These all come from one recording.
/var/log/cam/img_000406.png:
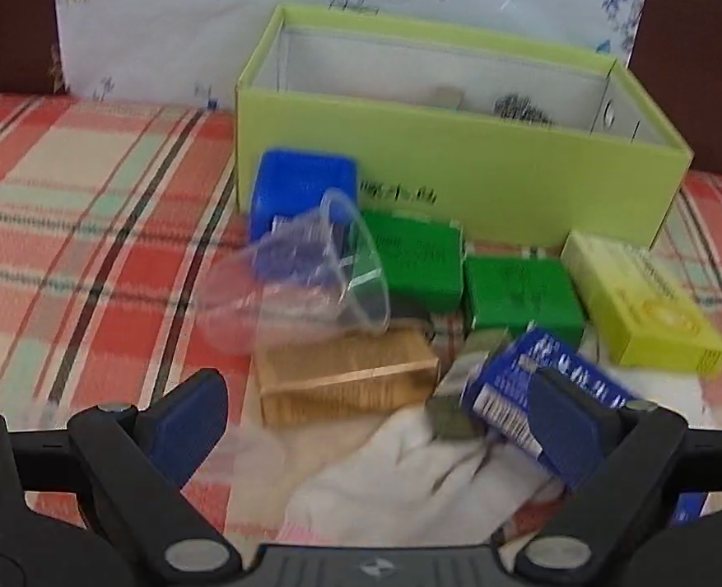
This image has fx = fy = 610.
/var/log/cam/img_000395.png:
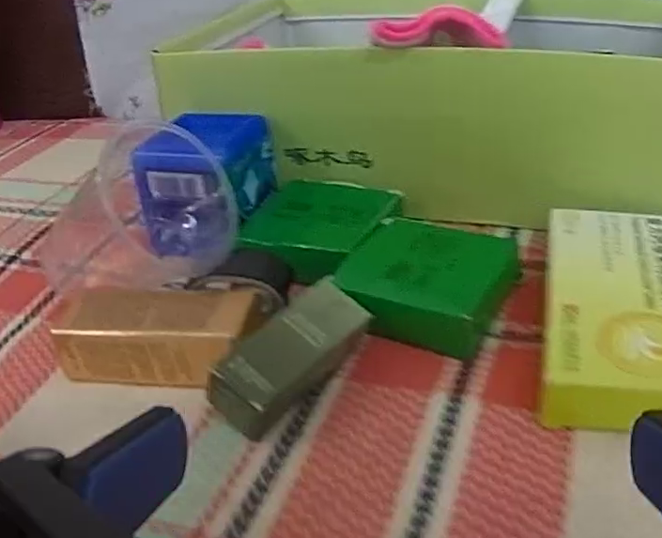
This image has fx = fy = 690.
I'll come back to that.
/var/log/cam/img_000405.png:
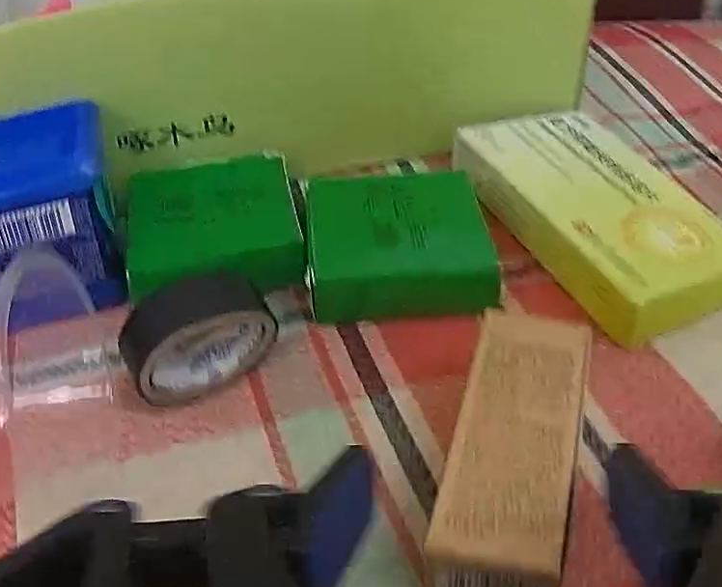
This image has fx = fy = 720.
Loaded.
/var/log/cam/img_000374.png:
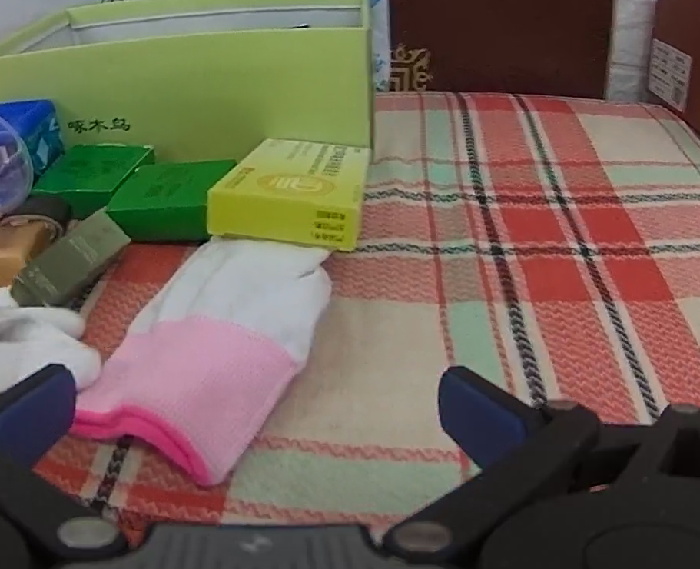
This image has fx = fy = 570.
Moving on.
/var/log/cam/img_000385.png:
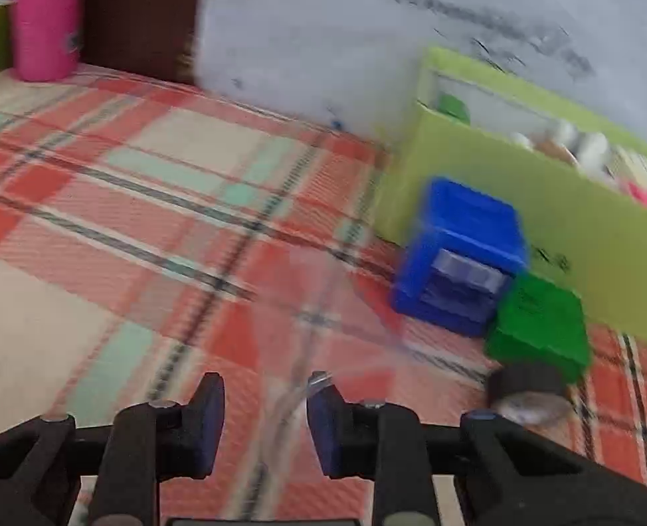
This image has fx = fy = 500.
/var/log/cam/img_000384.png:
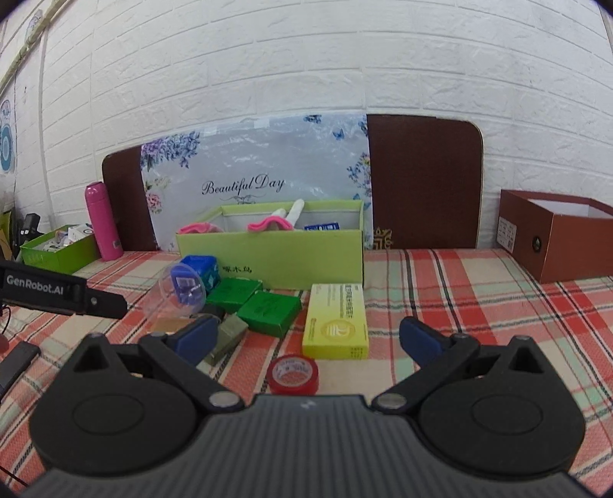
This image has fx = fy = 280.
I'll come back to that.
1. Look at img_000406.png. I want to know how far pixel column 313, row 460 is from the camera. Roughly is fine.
27 cm
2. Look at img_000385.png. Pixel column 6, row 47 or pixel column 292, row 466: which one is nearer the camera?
pixel column 292, row 466
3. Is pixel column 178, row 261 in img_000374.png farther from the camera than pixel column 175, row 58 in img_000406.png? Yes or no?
no
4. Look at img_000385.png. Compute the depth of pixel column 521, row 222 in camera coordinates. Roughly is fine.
27 cm
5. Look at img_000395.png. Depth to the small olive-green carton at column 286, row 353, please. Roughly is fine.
23 cm
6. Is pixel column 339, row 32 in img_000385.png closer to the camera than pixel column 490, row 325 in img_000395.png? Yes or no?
no
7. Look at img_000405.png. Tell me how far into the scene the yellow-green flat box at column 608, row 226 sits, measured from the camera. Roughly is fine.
24 cm
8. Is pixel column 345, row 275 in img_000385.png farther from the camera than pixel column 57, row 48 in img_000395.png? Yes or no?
no
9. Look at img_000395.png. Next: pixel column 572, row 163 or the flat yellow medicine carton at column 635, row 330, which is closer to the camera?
the flat yellow medicine carton at column 635, row 330
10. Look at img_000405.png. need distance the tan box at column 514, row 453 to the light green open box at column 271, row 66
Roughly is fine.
18 cm
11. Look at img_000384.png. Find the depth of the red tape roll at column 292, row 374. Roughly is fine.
24 cm
